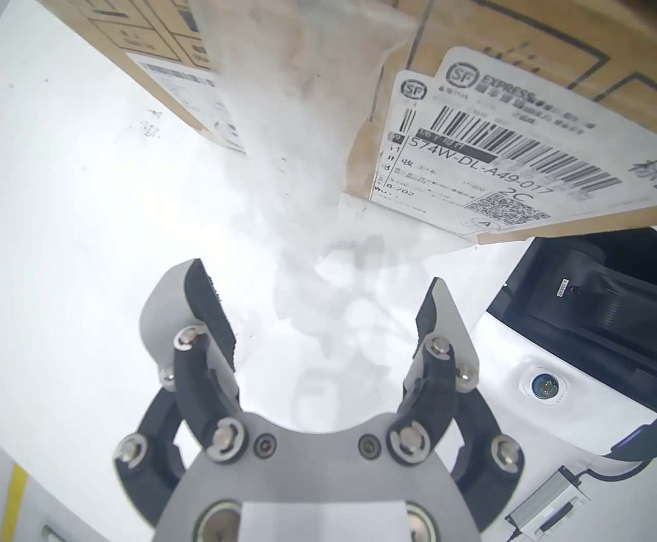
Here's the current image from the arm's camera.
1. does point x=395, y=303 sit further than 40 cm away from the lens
No
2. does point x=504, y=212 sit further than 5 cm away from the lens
Yes
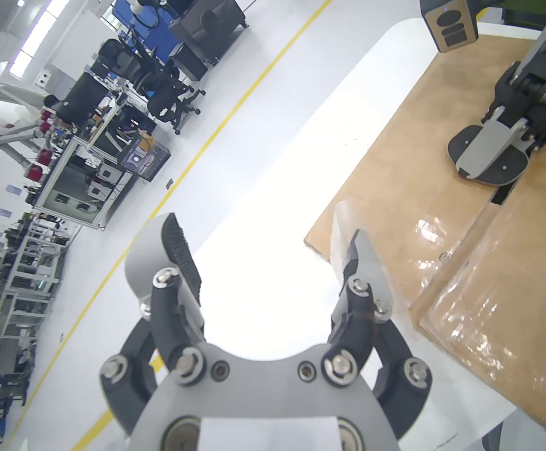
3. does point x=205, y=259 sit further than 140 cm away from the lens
No
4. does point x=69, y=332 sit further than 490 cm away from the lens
No
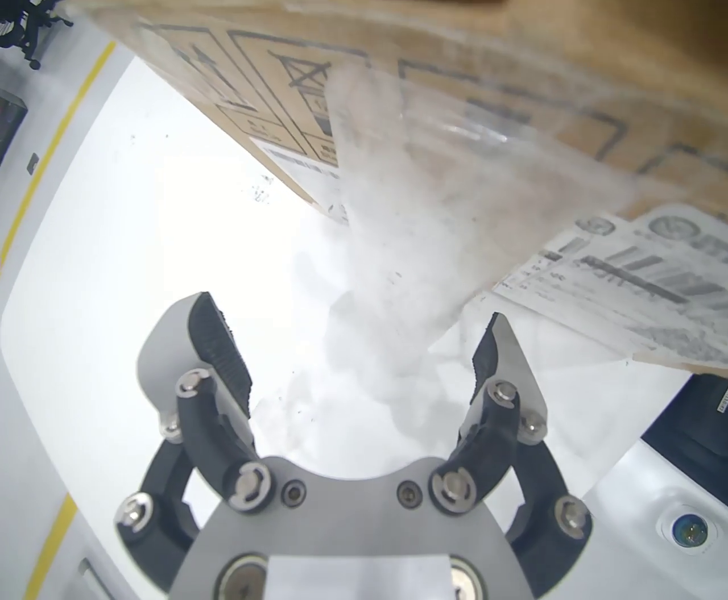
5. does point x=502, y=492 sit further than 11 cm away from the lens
Yes
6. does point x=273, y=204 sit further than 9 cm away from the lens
Yes
